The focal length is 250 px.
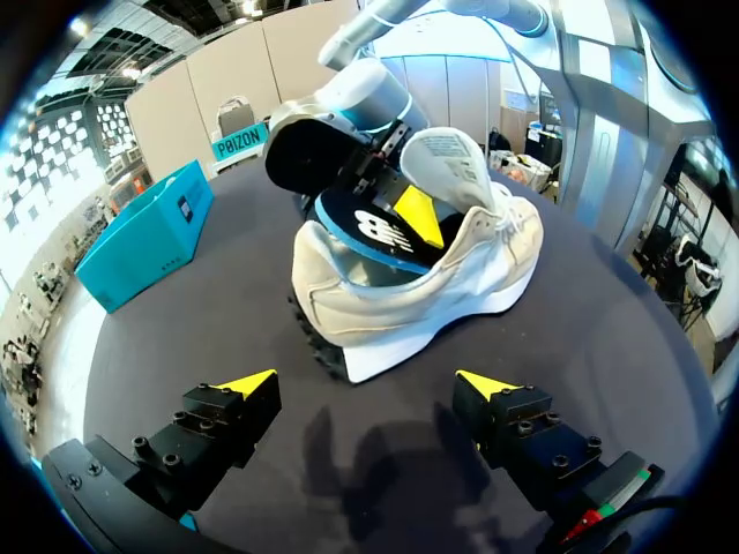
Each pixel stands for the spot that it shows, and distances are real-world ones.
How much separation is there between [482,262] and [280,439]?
21.5cm

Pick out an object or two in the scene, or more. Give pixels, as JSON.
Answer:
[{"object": "shoe", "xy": [416, 278]}]

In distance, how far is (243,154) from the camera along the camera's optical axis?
1352 mm

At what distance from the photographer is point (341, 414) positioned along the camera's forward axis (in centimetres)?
17.4

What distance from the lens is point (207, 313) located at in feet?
0.894

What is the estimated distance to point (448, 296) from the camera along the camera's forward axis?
167 millimetres

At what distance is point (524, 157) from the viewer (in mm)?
1786

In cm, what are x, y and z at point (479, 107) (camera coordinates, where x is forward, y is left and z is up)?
(194.7, -122.2, 190.4)

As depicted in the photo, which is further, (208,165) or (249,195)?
(208,165)

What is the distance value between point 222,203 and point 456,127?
8.232 ft

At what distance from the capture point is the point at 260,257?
13.17 inches

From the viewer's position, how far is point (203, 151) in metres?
1.737

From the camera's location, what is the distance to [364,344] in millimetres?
173

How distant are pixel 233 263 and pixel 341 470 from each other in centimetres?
31.9

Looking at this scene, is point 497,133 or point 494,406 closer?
point 494,406

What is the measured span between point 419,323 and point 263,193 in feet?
1.659

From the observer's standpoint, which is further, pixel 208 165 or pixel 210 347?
pixel 208 165

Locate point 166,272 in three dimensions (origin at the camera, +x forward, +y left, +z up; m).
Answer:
(0.355, 0.389, 0.019)
